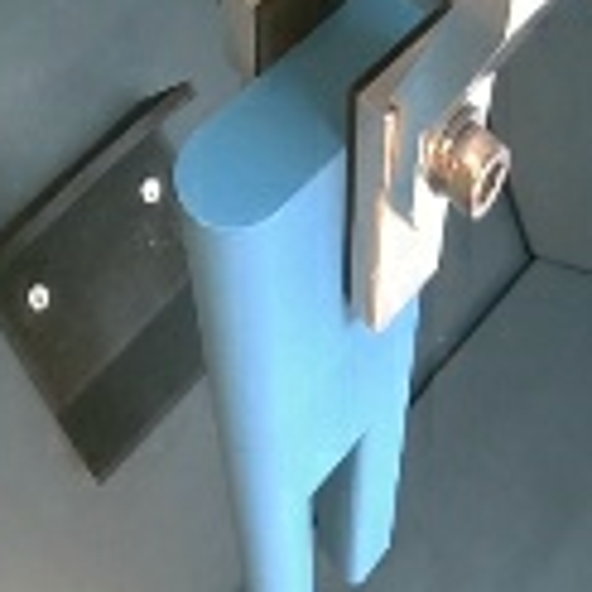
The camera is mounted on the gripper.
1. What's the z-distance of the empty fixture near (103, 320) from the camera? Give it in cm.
41.9 centimetres.
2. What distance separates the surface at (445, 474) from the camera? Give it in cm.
It's 50.1 centimetres away.
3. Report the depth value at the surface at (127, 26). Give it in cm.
The surface at (127, 26) sits about 42.5 centimetres away.
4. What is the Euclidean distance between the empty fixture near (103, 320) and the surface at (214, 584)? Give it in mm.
I get 147 millimetres.
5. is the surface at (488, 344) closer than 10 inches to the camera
no
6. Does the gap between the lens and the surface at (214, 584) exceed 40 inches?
no
